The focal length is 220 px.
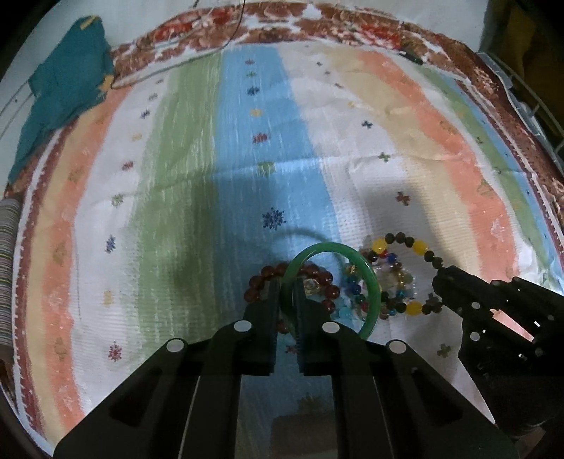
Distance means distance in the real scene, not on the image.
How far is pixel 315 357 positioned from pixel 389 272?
143 mm

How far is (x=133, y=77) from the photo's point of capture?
332 mm

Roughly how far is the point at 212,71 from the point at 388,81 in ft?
1.138

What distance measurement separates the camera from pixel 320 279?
177 mm

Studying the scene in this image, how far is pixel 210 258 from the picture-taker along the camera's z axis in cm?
18.6

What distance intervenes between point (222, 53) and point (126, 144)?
0.306 metres

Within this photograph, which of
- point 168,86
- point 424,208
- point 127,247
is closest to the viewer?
point 127,247

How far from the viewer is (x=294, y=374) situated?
0.500 ft

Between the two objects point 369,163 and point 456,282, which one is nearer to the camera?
point 456,282

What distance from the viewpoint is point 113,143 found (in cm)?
24.2

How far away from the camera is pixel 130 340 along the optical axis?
0.147 metres

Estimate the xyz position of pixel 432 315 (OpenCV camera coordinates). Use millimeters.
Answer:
(146, 82, 168)

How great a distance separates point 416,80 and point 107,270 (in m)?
0.659

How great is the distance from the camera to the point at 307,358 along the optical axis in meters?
0.066

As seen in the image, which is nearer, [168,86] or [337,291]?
[337,291]

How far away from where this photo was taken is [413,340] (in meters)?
0.160

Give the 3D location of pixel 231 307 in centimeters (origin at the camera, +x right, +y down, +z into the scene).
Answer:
(-4.6, 6.2, 17.1)

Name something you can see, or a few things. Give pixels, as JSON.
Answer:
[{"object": "green bangle", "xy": [370, 278]}, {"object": "dark red bead bracelet", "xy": [324, 273]}, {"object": "teal cloth", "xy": [63, 88]}]
